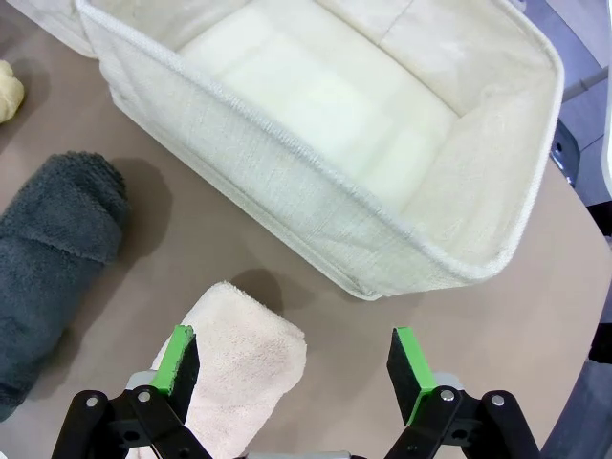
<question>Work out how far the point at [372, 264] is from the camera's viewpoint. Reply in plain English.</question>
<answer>187 mm from the camera.</answer>
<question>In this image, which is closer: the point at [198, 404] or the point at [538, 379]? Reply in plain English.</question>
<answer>The point at [198, 404] sits closer.</answer>
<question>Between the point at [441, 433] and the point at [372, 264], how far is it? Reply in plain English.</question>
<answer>Approximately 118 mm.</answer>
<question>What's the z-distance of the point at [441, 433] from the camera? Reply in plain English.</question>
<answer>Somewhere near 75 mm.</answer>
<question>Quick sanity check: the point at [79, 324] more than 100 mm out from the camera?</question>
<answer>yes</answer>
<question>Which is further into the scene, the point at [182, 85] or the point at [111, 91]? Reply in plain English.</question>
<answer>The point at [111, 91] is more distant.</answer>
